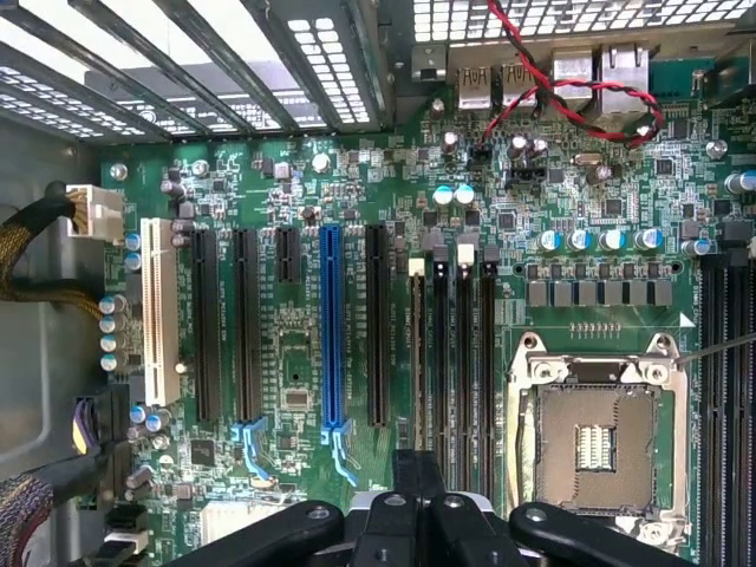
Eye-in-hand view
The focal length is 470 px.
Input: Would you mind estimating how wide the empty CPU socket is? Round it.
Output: 5 cm
